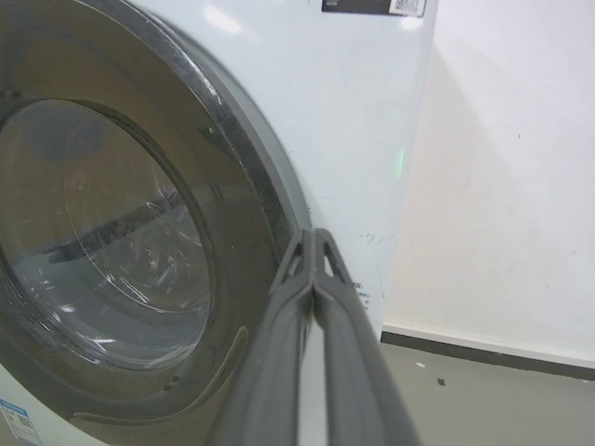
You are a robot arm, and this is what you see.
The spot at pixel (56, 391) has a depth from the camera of 377 mm.
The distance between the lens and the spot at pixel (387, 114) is 204 mm.
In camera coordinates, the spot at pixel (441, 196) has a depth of 690 mm.
